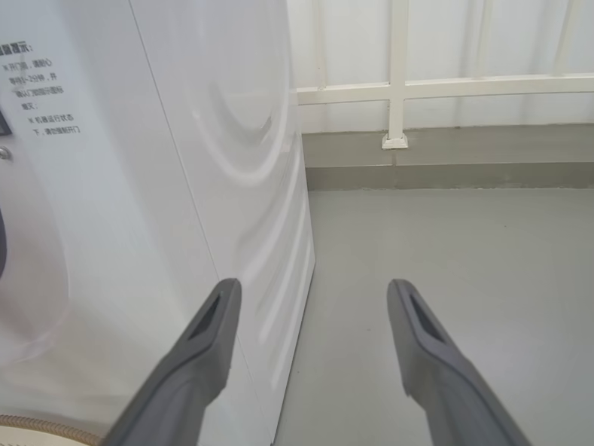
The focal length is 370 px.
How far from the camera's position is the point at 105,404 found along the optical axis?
1.303 feet

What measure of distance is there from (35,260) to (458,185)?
1.027m

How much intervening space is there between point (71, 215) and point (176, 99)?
0.108 metres

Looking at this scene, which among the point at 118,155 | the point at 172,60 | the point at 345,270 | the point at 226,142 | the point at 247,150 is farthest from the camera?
the point at 345,270

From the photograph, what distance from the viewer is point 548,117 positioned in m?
1.208

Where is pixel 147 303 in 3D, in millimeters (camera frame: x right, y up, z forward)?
(-116, -62, 282)

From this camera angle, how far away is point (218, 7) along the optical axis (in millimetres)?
341

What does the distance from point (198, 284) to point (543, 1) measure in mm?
1184

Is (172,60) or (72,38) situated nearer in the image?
(72,38)

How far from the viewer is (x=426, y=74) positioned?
1.154m

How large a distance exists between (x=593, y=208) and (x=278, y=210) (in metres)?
0.860

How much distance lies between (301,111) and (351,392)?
39.03 inches

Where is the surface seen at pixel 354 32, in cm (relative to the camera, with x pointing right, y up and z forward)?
(16.6, 55.1, 112.6)

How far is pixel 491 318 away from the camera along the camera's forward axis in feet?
2.165

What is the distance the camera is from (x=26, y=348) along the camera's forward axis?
37.4 centimetres

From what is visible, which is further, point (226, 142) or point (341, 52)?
point (341, 52)

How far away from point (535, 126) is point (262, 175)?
1.137 meters

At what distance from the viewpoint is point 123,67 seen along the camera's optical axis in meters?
0.217

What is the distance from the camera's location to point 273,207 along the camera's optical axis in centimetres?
51.2

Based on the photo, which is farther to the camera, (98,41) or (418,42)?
(418,42)

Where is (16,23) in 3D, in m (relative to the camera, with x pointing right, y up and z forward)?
(-0.136, 0.097, 0.185)

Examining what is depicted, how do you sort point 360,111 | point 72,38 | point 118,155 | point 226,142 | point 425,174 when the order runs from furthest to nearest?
point 360,111 > point 425,174 > point 226,142 > point 118,155 > point 72,38

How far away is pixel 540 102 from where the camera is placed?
3.910ft
